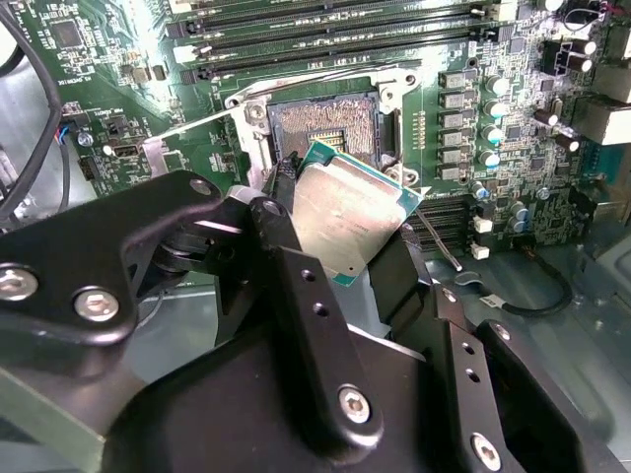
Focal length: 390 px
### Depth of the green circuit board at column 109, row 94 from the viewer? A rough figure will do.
From where the picture was taken, the green circuit board at column 109, row 94 is about 21 cm away.

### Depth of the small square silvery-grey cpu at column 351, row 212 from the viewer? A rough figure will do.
From where the picture was taken, the small square silvery-grey cpu at column 351, row 212 is about 15 cm away.

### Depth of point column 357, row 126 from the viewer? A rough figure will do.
From where the picture was taken, point column 357, row 126 is about 21 cm away.

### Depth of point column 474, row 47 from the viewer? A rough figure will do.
From where the picture was taken, point column 474, row 47 is about 20 cm away.

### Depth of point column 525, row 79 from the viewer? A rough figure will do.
From where the picture was taken, point column 525, row 79 is about 20 cm away.

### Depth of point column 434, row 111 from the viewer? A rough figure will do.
From where the picture was taken, point column 434, row 111 is about 21 cm away.

